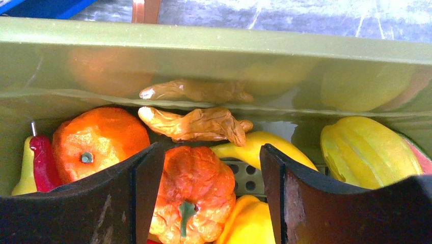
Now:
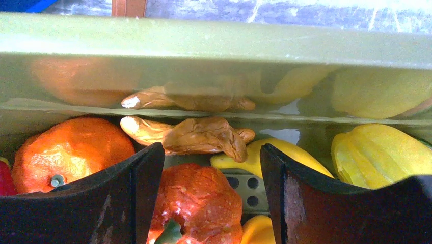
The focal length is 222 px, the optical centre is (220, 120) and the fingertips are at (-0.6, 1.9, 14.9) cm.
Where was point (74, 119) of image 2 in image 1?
[100, 108]
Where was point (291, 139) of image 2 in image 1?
[285, 130]
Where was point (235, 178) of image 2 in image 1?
[235, 165]
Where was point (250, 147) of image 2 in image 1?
[248, 136]
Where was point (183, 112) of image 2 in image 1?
[192, 103]
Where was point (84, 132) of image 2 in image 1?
[109, 118]
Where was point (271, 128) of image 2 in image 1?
[268, 120]
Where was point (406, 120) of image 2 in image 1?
[382, 112]
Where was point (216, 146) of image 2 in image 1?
[219, 134]
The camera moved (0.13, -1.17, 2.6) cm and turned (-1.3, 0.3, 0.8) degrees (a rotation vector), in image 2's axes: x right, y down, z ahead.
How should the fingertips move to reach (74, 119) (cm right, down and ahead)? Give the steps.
In image 1: (100, 108)
Lens distortion: small
Corrected for the turn = (100, 108) rotated by (1.3, -0.3, -0.8) degrees = (98, 105)
Disparity in x = 98 − 74 = 24 px
Pixels from centre = 98 − 220 = -122 px
Depth = (focal length × move right − pixels from centre × move ahead) / disparity = (222 × 0.13 − (-122) × 2.6) / 24 = (28.86 − (-317.2)) / 24 = 346.06 / 24 = 14.4 cm
Right of the camera = (x − centre x) × depth / focal length = (74 − 220) × 14.4 / 222 = -9.5 cm
Down from the camera = (y − centre y) × depth / focal length = (119 − 120) × 14.4 / 222 = -0.1 cm
From the fingertips = (right, down, depth) − fingertips = (-9.5, -0.1, 14.4) − (-0.6, 1.9, 14.9) = (-8.9, -2.0, -0.5) cm
Would closing now pinch that exact spot? no
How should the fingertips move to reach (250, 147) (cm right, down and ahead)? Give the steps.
In image 1: (248, 136)
Lens distortion: small, but the point shifts too little to triangulate reliably
Estimated depth ≈ 16.7 cm
Right of the camera = (x − centre x) × depth / focal length = (250 − 220) × 16.7 / 222 = 2.3 cm
Down from the camera = (y − centre y) × depth / focal length = (147 − 120) × 16.7 / 222 = 2.0 cm
From the fingertips = (right, down, depth) − fingertips = (2.3, 2.0, 16.7) − (-0.6, 1.9, 14.9) = (2.9, 0.1, 1.8) cm
Would closing now pinch that exact spot? maybe
